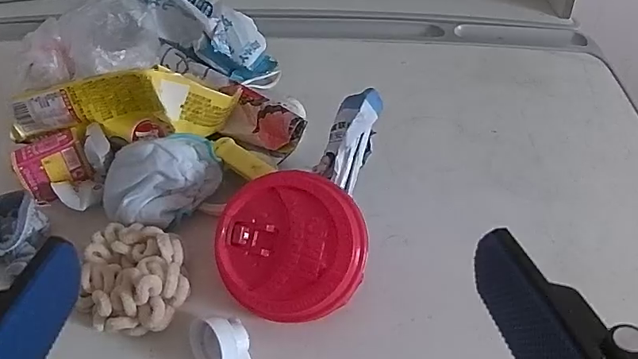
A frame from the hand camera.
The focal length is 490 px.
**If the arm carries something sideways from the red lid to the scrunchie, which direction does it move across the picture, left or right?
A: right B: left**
B

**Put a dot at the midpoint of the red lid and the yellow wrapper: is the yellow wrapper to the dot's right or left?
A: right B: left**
B

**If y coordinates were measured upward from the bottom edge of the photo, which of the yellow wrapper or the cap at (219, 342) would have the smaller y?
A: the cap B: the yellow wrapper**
A

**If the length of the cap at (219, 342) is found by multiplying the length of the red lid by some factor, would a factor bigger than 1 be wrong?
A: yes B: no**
A

